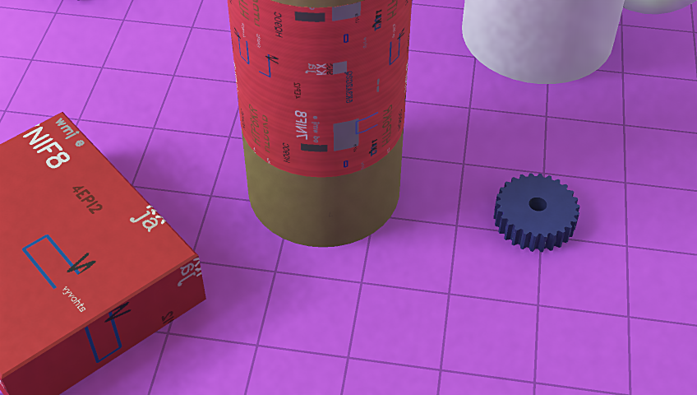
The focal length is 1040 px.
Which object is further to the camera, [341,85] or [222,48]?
[222,48]

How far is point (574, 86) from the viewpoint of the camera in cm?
45.0

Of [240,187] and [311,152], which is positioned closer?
[311,152]

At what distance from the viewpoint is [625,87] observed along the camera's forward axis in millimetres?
450

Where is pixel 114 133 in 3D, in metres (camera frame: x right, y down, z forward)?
(-0.097, -0.026, 0.431)

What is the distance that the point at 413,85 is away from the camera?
45.0cm

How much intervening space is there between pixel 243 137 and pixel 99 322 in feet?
0.276

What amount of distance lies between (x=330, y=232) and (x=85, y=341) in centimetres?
9.7

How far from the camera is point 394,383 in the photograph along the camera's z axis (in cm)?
35.6

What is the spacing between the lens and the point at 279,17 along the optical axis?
1.021ft

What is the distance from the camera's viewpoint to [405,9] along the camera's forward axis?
328 millimetres

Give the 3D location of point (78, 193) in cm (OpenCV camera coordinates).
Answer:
(-9.7, -0.1, 37.4)

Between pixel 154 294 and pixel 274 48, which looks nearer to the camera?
pixel 274 48

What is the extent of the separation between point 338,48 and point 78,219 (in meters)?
0.116

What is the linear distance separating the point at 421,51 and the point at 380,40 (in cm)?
14.3

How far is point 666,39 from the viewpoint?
470mm

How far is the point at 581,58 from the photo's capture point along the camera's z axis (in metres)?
0.443

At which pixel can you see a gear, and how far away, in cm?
(536,212), 39.3 cm
